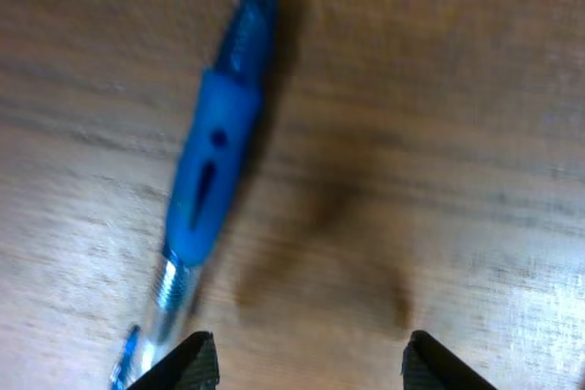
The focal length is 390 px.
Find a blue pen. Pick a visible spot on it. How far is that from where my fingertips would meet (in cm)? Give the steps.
Where the fingertips would meet: at (313, 351), depth ≈ 9.5 cm
Blue pen: at (227, 107), depth ≈ 7.2 cm
Ahead = object depth - fingertip depth = 7.2 - 9.5 = -2.3 cm
Right of the fingertips ≈ -1.6 cm
Down from the fingertips ≈ -5.4 cm
Distance = sqrt(ahead^2 + right^2 + down^2) = sqrt((-2.3)^2 + (-1.6)^2 + (-5.4)^2) = 6.1 cm
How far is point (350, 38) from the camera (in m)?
0.070
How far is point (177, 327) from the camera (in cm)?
10.7
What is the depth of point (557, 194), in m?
0.079
